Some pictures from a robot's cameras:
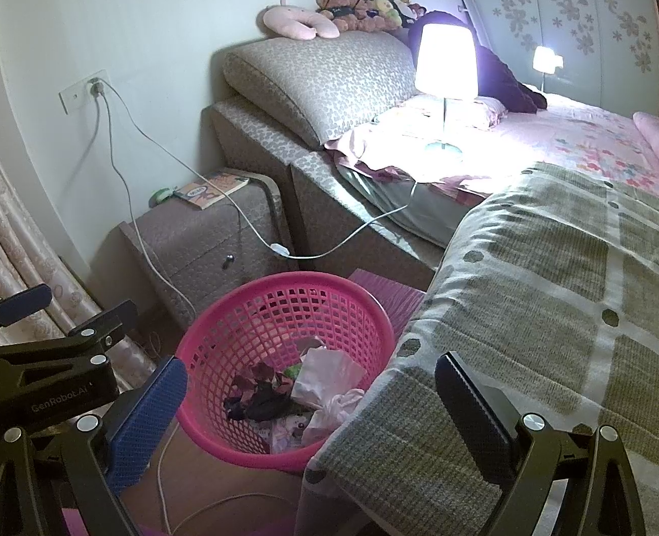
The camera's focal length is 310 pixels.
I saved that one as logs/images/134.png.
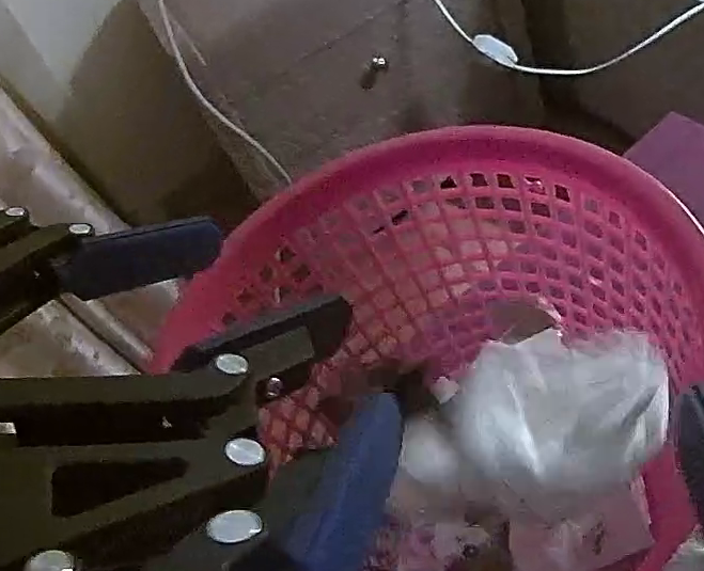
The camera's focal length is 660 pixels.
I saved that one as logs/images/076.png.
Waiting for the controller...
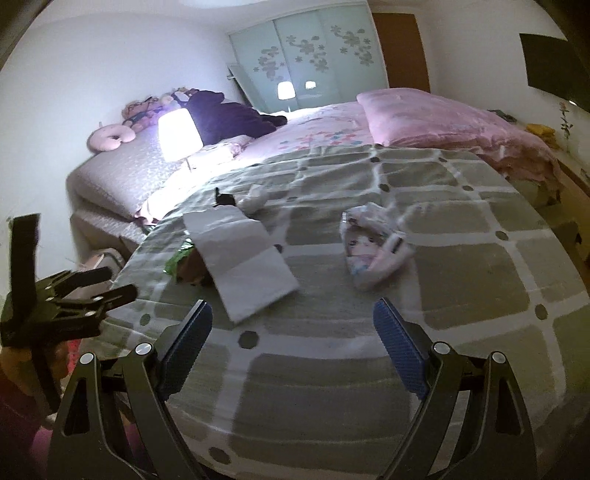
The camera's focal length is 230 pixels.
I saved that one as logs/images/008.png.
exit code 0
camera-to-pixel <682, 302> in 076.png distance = 18.7 cm
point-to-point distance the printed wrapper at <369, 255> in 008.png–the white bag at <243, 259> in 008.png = 10.1 cm
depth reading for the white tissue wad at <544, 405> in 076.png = 23.6 cm
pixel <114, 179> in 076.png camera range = 110.1 cm
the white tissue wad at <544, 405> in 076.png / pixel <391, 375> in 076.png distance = 8.5 cm
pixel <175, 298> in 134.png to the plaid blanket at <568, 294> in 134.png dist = 85.3 cm
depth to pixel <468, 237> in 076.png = 27.6 cm
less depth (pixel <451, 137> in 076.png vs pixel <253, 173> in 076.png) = pixel <451, 137> in 076.png
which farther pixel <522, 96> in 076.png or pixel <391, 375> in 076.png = pixel <522, 96> in 076.png
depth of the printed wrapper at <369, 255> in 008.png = 16.5 cm
